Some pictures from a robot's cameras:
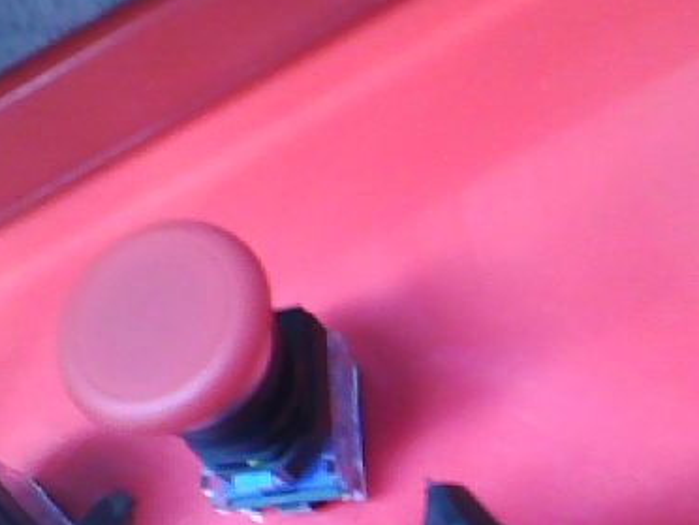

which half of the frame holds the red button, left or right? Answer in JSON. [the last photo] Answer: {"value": "left"}
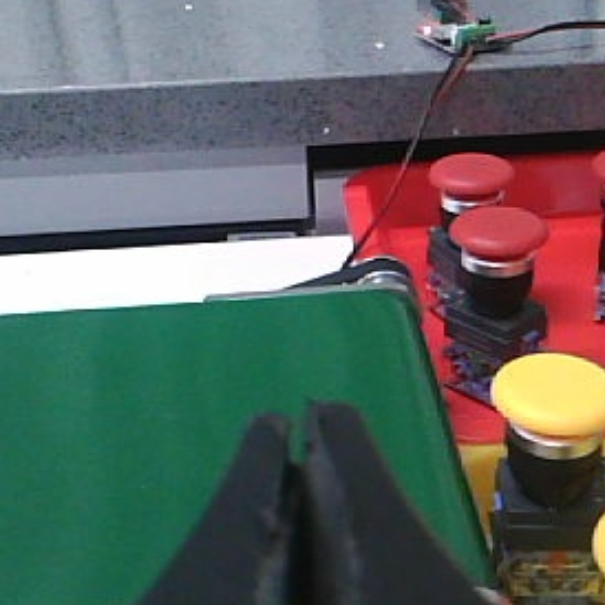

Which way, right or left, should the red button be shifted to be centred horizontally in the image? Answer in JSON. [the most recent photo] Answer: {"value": "left"}
